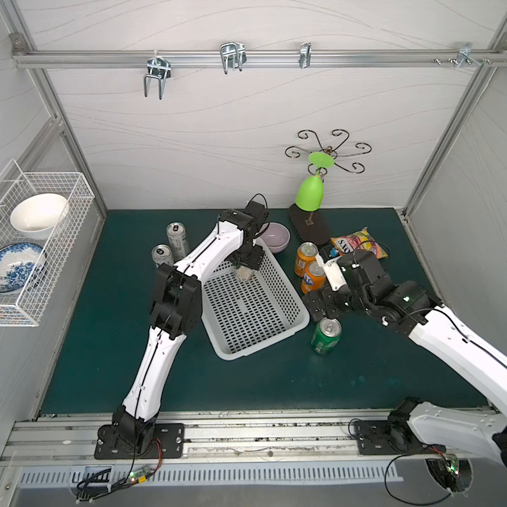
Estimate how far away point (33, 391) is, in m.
0.843
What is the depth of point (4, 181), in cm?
74.4
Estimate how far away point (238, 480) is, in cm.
70.9
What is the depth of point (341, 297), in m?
0.653
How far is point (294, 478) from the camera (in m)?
0.711
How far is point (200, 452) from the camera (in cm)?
74.0
